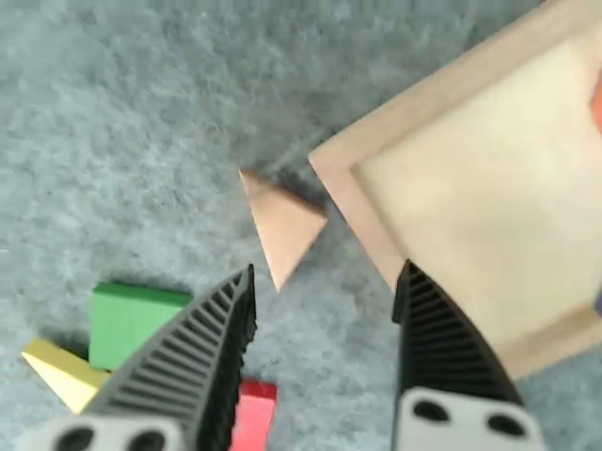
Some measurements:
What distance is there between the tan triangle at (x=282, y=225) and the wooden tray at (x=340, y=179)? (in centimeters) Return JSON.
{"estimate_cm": 2.5}
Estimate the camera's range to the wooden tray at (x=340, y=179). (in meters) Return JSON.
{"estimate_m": 0.144}
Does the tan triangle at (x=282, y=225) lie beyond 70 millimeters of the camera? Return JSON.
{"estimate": true}
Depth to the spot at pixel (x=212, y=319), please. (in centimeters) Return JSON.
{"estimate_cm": 10.3}
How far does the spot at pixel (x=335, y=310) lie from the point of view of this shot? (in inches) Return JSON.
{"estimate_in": 6.6}
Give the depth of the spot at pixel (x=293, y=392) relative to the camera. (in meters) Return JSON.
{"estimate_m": 0.184}
